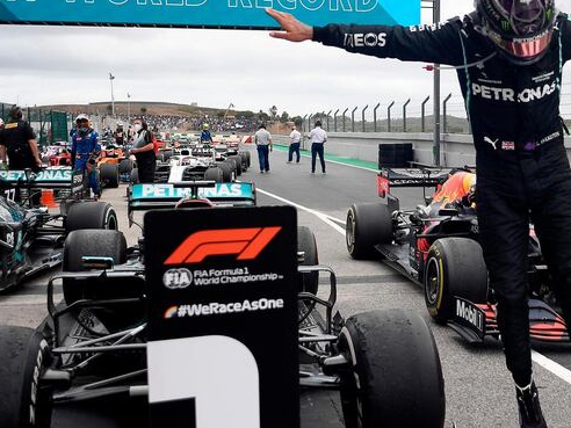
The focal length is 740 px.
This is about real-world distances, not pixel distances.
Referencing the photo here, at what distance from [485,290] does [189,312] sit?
3.95 meters

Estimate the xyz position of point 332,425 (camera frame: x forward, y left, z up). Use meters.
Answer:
(3.72, -0.24, -1.06)

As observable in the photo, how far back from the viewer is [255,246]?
2143 mm

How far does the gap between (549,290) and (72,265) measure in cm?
371

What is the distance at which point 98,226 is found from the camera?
8.24m

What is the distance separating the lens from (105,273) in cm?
412

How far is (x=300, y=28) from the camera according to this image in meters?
3.18

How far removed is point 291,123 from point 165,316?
7820cm

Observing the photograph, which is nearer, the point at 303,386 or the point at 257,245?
the point at 257,245

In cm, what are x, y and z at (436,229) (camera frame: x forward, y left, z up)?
(675, -139, -14)

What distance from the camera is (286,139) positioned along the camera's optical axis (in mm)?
63837

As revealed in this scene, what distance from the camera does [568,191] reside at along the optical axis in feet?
9.89

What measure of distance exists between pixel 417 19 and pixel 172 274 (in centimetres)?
1937

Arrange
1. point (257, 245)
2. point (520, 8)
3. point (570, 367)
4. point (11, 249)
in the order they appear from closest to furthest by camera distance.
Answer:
1. point (257, 245)
2. point (520, 8)
3. point (570, 367)
4. point (11, 249)

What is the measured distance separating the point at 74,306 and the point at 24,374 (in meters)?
1.10

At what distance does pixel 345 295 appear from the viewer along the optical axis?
6994mm

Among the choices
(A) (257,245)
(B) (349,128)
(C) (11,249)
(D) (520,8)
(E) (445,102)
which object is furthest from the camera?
(B) (349,128)

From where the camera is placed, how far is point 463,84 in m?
3.29

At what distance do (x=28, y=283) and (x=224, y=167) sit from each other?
904cm

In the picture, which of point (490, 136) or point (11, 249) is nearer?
point (490, 136)

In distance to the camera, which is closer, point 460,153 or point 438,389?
point 438,389

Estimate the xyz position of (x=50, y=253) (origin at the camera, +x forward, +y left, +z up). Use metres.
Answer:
(8.68, 2.71, -0.45)

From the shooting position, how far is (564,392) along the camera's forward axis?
429cm
